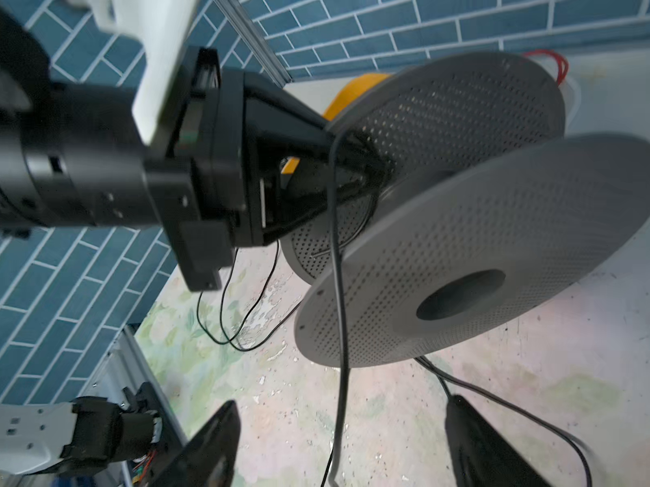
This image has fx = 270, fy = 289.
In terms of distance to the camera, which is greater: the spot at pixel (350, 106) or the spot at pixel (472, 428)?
The spot at pixel (350, 106)
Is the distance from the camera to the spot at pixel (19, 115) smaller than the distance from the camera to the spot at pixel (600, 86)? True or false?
True
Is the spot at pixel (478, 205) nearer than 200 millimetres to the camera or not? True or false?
True
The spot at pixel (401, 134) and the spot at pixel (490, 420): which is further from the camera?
The spot at pixel (490, 420)
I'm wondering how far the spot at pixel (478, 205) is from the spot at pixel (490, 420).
Approx. 251 millimetres
